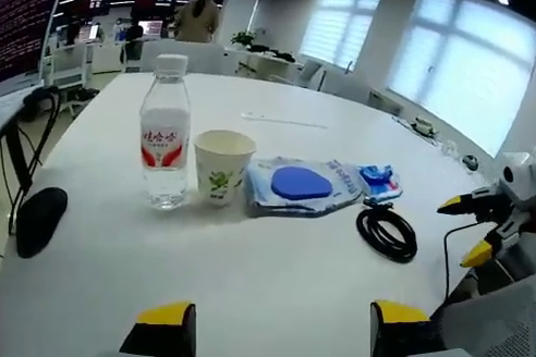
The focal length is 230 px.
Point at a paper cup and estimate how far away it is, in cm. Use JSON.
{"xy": [224, 158], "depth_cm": 23.3}
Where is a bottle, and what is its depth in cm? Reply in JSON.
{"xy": [166, 103], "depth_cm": 17.7}
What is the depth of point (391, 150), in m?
0.730
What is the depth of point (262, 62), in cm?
326.6
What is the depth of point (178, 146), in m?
0.206
